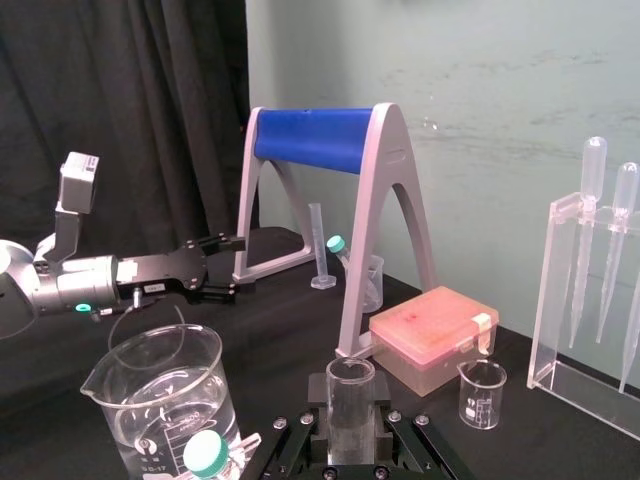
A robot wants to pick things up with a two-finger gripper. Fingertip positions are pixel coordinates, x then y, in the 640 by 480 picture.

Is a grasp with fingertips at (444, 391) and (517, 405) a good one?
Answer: Yes

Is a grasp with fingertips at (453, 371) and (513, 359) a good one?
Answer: No

